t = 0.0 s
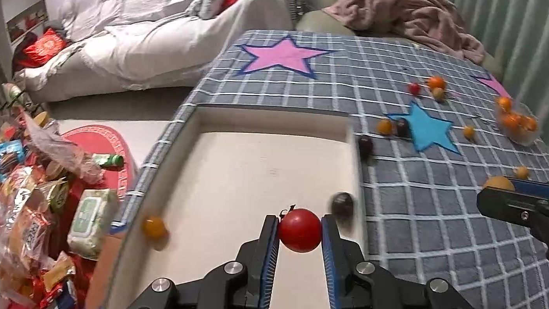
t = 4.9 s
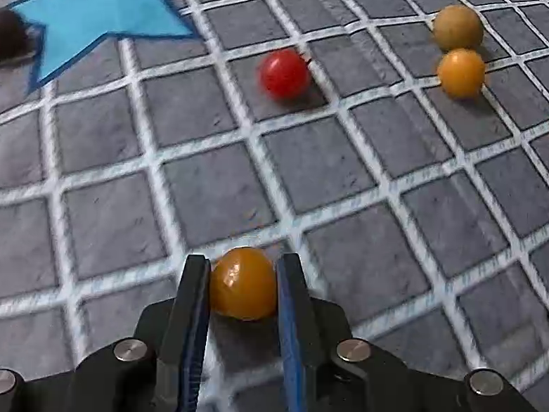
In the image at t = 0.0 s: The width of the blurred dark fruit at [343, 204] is 0.9 inches.
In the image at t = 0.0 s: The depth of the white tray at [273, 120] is 12.0 inches.
